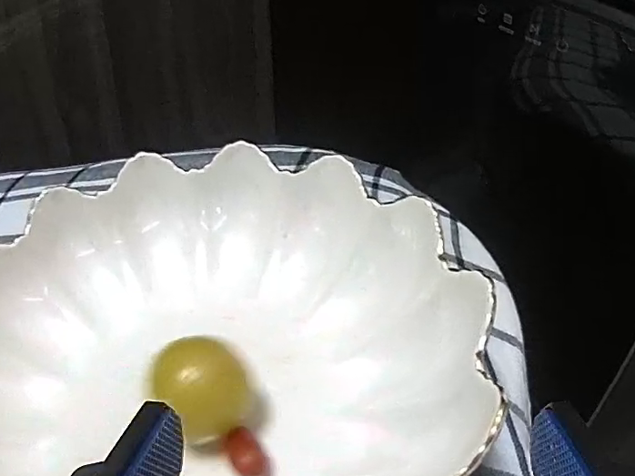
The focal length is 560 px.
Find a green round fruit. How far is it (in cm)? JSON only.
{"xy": [202, 387], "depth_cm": 23.2}
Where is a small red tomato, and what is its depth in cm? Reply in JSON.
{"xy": [249, 455], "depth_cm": 23.2}
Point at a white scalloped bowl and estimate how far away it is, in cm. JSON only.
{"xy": [58, 319], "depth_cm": 29.4}
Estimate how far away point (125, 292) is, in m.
0.317
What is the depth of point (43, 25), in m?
0.560
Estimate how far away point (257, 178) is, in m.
0.330
